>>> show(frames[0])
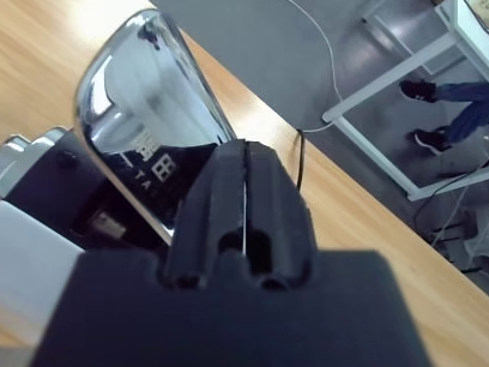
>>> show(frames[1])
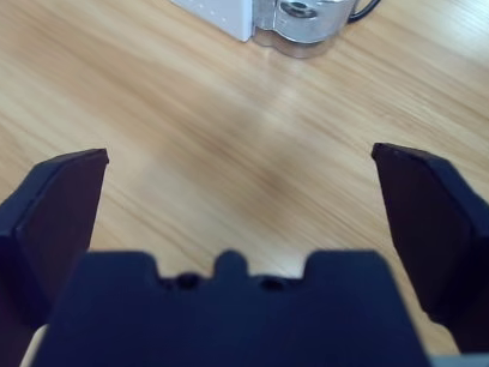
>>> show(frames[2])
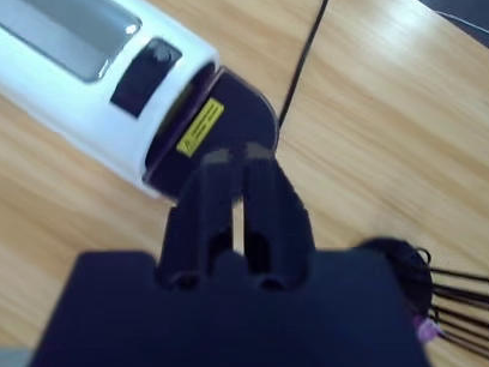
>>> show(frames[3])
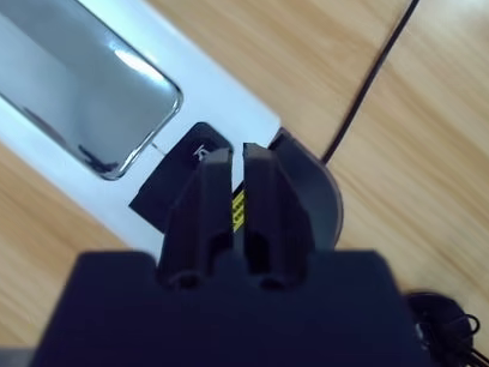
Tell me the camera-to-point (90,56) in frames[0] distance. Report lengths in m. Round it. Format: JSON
{"value_m": 0.4}
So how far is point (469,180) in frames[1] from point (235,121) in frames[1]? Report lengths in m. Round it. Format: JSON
{"value_m": 0.2}
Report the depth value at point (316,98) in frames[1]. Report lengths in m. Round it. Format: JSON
{"value_m": 0.3}
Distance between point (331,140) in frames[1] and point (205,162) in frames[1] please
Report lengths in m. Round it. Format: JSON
{"value_m": 0.1}
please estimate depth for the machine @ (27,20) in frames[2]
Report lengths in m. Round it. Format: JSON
{"value_m": 0.2}
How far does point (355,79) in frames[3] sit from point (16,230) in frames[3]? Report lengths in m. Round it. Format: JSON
{"value_m": 0.4}
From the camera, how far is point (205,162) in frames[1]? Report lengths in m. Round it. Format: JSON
{"value_m": 0.3}
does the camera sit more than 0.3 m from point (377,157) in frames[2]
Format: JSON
{"value": true}
